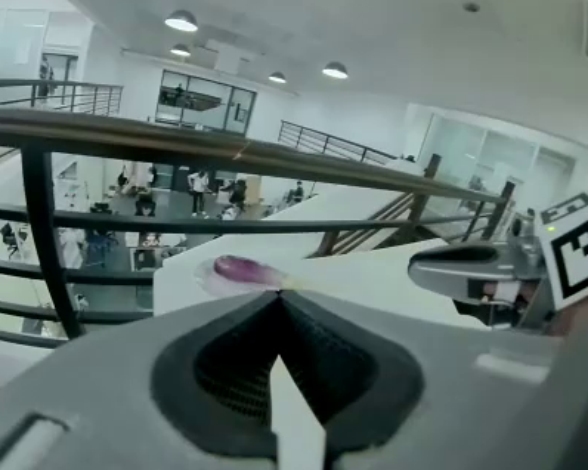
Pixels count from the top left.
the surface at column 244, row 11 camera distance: 3.259 m
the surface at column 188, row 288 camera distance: 0.407 m
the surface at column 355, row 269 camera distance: 0.654 m
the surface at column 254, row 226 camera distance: 0.634 m
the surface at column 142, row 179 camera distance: 6.663 m
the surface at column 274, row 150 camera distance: 0.509 m
